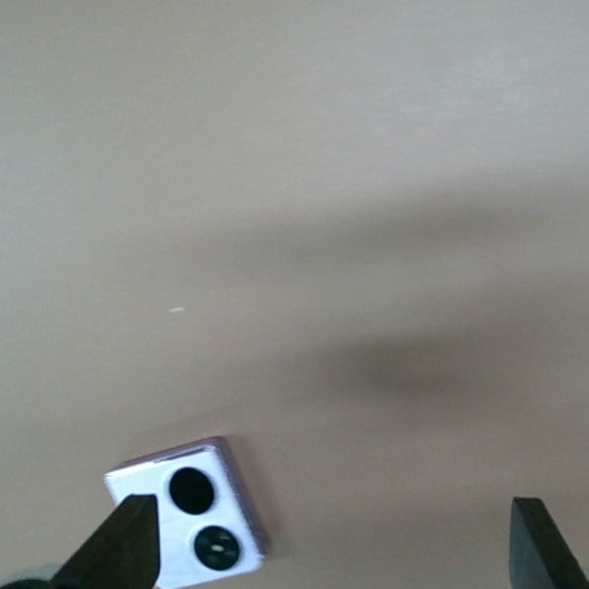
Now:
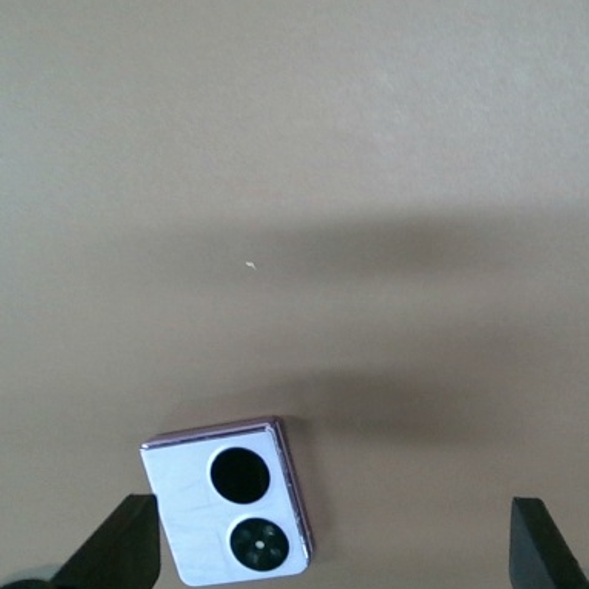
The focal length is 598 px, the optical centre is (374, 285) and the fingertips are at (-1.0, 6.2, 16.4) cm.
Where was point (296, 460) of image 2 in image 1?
[243, 471]
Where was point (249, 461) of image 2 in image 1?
[199, 478]
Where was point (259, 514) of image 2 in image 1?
[213, 522]
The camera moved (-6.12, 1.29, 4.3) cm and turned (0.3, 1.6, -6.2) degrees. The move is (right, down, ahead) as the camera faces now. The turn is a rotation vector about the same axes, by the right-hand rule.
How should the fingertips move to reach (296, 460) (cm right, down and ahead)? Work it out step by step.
Same point in image 1: (243, 471)
Lens distortion: small
With the camera's turn undone = (243, 471) rotated by (-0.3, -1.6, 6.2) degrees = (205, 459)
Shift in x = 205 - 296 = -91 px
Pixels from centre = 205 - 374 = -169 px
Depth = (focal length * move right - pixels from centre * move ahead) / shift = (598 * (-6.12) - (-169) * 4.3) / (-91) = (-3659.76 - (-726.7)) / (-91) = -2933.06 / (-91) = 32.2 cm
Right of the camera = (x - centre x) * depth / focal length = (296 - 374) * 32.2 / 598 = -4.2 cm
Down from the camera = (y - centre y) * depth / focal length = (460 - 285) * 32.2 / 598 = 9.4 cm
From the fingertips = (right, down, depth) - fingertips = (-4.2, 9.4, 32.2) - (-1.0, 6.2, 16.4) = (-3.2, 3.2, 15.8) cm
Between the fingers? no
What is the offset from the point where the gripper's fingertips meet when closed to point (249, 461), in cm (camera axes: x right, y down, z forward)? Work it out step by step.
Same point in image 1: (199, 478)
Lens distortion: small
With the camera's turn undone = (199, 478) rotated by (-0.3, -1.6, 6.2) degrees = (160, 462)
Shift in x = 160 - 249 = -89 px
Pixels from centre = 160 - 374 = -214 px
Depth = (focal length * move right - pixels from centre * move ahead) / shift = (598 * (-6.12) - (-214) * 4.3) / (-89) = (-3659.76 - (-920.2)) / (-89) = -2739.56 / (-89) = 30.8 cm
Right of the camera = (x - centre x) * depth / focal length = (249 - 374) * 30.8 / 598 = -6.4 cm
Down from the camera = (y - centre y) * depth / focal length = (461 - 285) * 30.8 / 598 = 9.1 cm
From the fingertips = (right, down, depth) - fingertips = (-6.4, 9.1, 30.8) - (-1.0, 6.2, 16.4) = (-5.4, 2.9, 14.4) cm
Between the fingers? no
